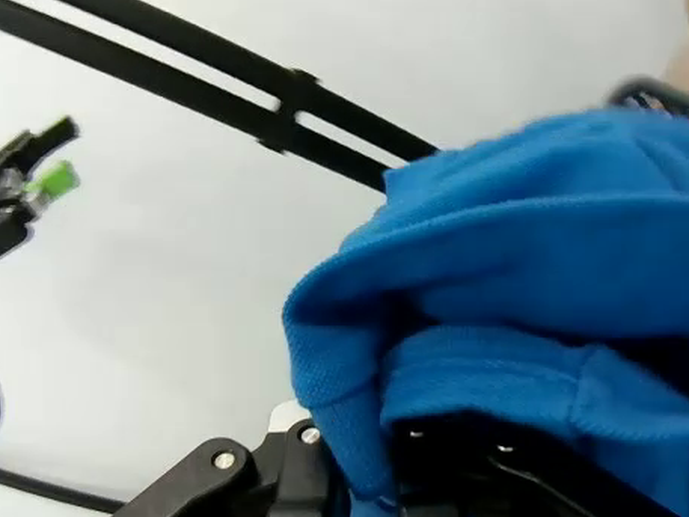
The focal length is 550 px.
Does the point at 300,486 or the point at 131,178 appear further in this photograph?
the point at 131,178

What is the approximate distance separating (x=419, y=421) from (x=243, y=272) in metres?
0.67

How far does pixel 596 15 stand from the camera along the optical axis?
0.97 metres

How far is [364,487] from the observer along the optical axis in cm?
9.9

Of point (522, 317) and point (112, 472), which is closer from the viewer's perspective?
point (522, 317)

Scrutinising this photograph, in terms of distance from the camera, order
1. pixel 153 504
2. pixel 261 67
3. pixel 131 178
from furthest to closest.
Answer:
pixel 131 178, pixel 261 67, pixel 153 504

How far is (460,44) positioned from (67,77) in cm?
59.7

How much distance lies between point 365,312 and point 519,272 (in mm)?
32

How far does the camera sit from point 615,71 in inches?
39.54

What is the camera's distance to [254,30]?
69.1 centimetres

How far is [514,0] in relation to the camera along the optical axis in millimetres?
880

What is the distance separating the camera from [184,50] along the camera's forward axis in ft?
1.27

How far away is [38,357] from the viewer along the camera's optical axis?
70.5 cm

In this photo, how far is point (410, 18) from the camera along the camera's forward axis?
78.9 centimetres

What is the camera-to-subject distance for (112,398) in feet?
2.54

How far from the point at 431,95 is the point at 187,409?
2.042 ft

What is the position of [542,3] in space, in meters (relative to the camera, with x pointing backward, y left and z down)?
(-0.907, -0.367, -0.481)

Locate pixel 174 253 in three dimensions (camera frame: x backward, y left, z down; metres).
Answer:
(-0.713, 0.230, -0.005)

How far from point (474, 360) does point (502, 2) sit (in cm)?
93.2

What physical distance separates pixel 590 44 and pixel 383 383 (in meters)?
1.09

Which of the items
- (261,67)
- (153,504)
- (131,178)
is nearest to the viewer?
(153,504)

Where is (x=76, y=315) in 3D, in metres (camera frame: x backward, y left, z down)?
(-0.702, 0.376, 0.082)

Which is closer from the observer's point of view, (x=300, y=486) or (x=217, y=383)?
(x=300, y=486)
